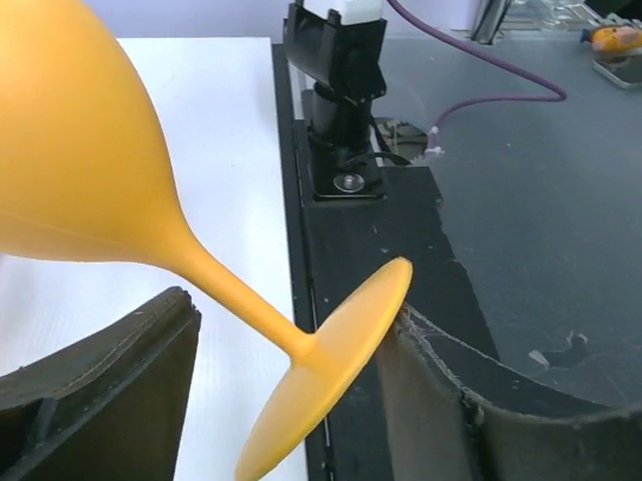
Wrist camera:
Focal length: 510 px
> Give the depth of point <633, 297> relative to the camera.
Around 17.3 inches
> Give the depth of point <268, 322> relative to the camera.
Around 5.6 inches
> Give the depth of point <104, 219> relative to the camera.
Around 4.9 inches
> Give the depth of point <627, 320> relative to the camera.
Around 16.5 inches
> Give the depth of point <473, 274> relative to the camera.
Around 17.4 inches
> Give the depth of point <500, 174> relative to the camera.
Around 21.5 inches
